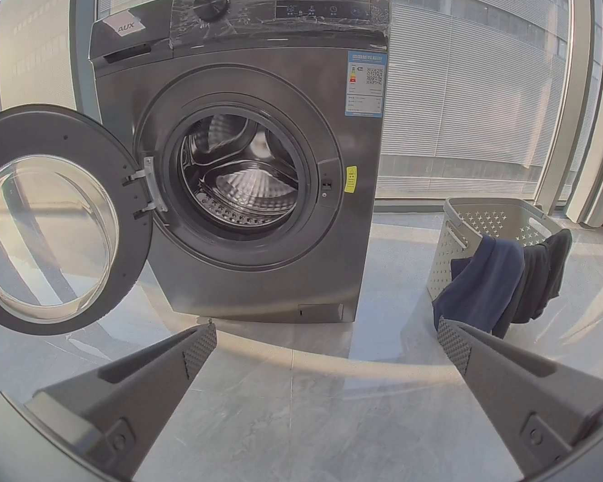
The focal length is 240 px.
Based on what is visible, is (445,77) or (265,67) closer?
(265,67)

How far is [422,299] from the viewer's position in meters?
0.775

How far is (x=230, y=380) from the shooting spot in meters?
0.587

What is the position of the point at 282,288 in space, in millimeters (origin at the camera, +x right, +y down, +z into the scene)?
(-49, 126, 625)

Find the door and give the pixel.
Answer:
[42,217]

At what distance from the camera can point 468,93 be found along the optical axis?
929 millimetres

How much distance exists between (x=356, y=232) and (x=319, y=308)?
27.5 cm

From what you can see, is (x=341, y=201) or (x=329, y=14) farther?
(x=341, y=201)

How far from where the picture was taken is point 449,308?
57.3 cm

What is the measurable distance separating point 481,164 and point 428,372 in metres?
1.275

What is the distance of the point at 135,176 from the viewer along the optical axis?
1.397 feet

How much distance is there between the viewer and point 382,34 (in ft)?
0.894

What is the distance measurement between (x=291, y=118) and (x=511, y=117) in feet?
4.891

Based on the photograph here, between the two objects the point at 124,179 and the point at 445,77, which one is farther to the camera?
the point at 445,77

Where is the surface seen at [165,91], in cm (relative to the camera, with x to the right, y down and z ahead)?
(-25.8, -26.5, 35.0)

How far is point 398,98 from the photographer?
38.91 inches

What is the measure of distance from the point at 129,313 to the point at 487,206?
4.280 feet

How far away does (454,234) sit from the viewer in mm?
588
